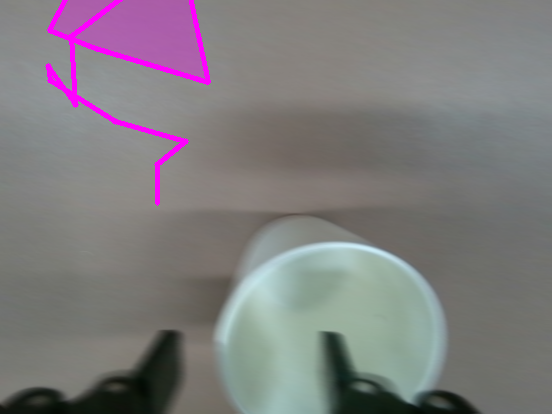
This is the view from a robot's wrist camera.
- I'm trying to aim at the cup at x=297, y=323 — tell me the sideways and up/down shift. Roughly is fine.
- right 22 mm and up 2 mm
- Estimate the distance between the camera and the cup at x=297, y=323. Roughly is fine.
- 206 mm
